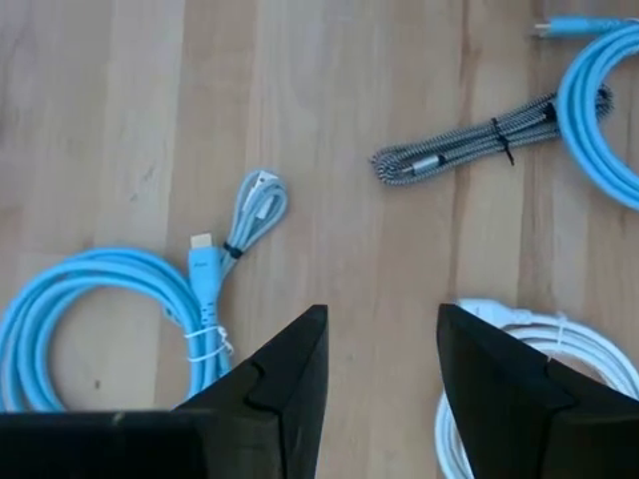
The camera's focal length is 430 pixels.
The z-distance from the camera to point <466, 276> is 0.284 m.
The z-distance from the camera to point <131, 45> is 0.294 m.
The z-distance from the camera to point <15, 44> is 0.295 m.
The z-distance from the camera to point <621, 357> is 0.264 m.
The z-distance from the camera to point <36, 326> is 0.271 m.
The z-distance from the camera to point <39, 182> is 0.291 m.
